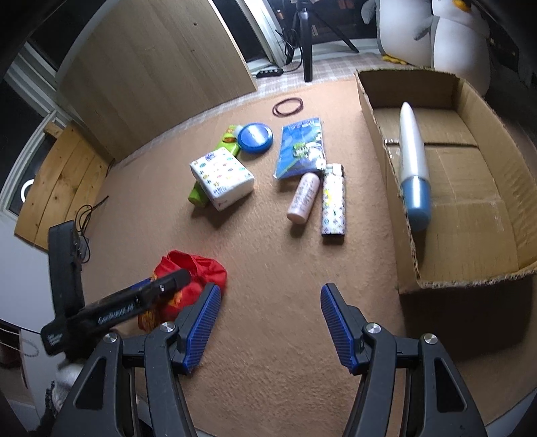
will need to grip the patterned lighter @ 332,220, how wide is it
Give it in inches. 0.9 inches
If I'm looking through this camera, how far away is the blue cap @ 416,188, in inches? 5.2 inches
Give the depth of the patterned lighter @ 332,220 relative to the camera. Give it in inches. 7.3 inches
